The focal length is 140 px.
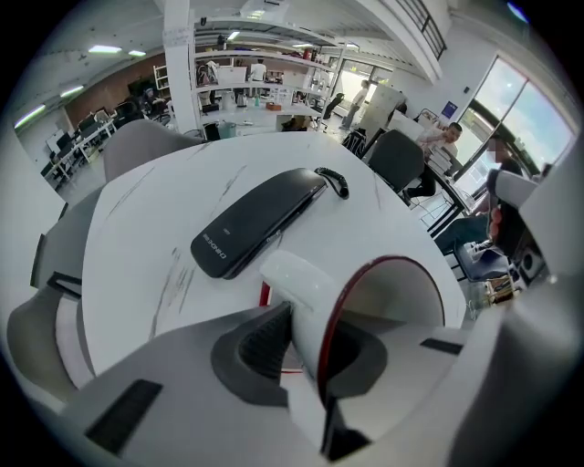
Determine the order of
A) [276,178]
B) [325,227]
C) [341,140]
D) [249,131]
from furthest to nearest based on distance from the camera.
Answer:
[341,140], [249,131], [325,227], [276,178]

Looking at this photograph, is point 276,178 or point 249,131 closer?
point 276,178

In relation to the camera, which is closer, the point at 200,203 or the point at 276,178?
the point at 276,178

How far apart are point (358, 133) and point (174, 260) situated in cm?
231.9

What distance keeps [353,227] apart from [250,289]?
18.7 centimetres

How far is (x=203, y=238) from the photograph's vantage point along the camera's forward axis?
0.373ft

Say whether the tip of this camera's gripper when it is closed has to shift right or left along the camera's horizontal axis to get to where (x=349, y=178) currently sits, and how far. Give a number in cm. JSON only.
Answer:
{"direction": "right", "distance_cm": 12.7}

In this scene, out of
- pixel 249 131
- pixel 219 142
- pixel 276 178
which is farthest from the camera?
pixel 249 131

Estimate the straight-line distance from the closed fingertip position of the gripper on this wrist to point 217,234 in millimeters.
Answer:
93

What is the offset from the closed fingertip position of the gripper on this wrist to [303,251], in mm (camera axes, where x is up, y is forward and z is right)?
(30, 76, 7)

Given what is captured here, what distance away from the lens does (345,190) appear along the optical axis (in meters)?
0.20

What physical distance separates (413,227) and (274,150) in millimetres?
384

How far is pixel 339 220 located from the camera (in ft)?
0.74

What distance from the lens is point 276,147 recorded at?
309 millimetres

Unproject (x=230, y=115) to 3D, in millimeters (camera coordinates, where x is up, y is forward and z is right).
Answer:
(1580, 1391, -817)

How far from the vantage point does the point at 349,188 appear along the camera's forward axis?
27.8cm

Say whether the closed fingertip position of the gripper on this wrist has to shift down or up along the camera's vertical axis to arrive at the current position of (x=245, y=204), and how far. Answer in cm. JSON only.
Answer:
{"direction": "up", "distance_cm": 8.4}

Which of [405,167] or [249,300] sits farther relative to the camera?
[405,167]

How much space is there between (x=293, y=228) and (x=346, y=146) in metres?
2.25

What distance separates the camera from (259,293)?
14.8cm

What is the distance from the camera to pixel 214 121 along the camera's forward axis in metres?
1.28

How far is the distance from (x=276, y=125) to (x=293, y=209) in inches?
109.35

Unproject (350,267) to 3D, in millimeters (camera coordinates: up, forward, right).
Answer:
(-48, 186, 85)

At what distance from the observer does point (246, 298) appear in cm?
14.3

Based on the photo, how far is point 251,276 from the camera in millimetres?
156

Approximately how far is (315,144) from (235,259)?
1.286ft

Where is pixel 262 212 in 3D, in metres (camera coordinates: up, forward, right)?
(0.022, 0.137, -0.030)
